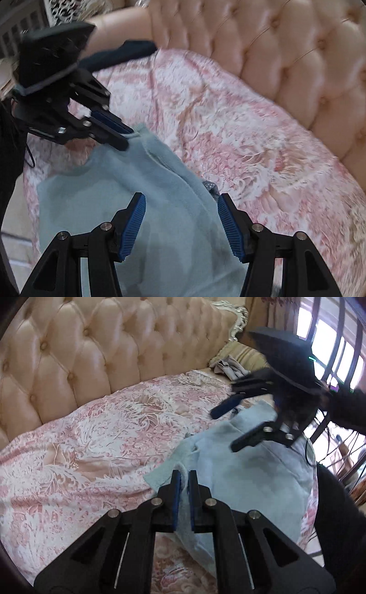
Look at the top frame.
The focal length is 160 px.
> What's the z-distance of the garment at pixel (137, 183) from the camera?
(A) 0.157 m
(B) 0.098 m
A
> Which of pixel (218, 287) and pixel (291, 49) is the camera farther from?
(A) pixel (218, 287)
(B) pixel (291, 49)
B
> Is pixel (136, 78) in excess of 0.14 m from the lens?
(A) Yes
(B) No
A
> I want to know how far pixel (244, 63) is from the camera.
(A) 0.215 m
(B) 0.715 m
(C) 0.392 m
C
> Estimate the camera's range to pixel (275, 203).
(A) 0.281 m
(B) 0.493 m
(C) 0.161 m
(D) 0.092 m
C
